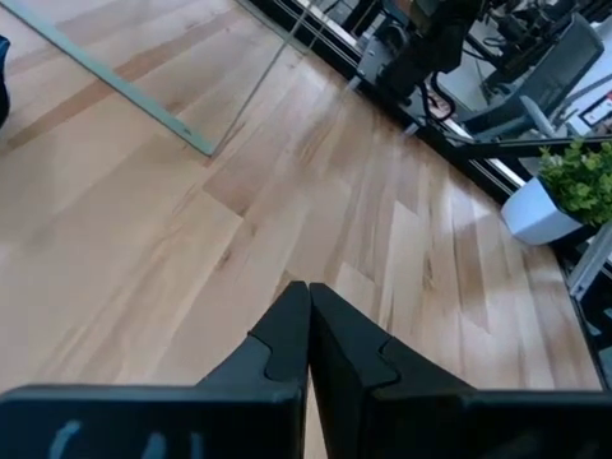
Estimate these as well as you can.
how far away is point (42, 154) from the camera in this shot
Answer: 9.3 inches
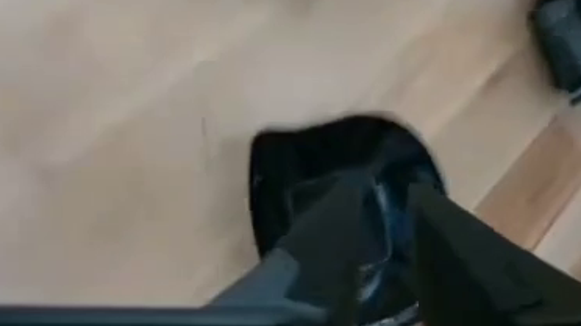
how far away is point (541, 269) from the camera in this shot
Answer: 2.6 inches
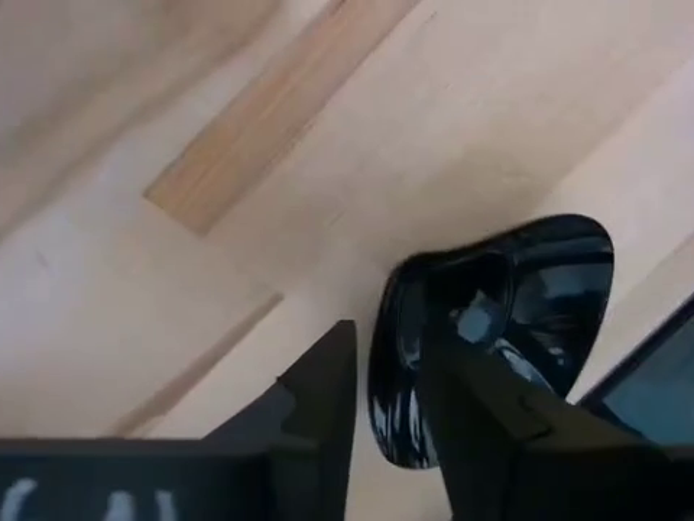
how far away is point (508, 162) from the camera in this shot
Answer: 5.4 inches
